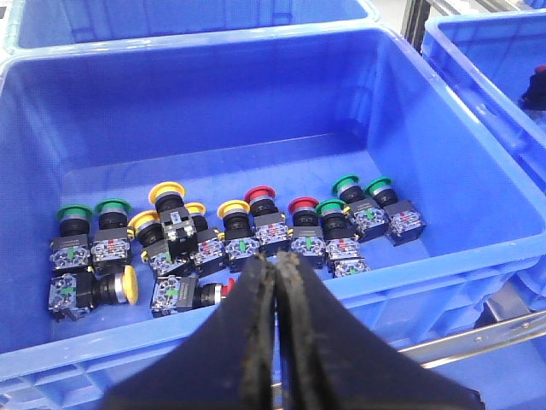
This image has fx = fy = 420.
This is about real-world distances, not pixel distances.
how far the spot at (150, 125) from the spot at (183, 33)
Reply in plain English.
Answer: About 34.1 cm apart.
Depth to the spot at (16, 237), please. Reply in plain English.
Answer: 35.9 cm, roughly.
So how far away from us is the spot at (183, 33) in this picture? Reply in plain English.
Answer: 77.8 cm, roughly.
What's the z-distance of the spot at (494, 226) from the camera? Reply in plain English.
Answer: About 36.4 cm from the camera.
